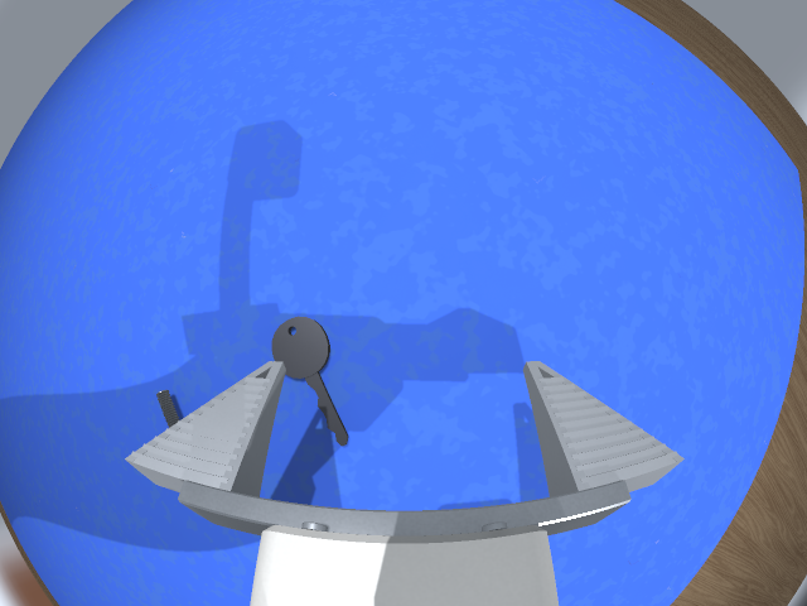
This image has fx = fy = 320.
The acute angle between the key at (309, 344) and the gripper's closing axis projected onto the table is 55°.
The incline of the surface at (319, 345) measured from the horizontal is 1°.
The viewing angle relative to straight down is 11°.
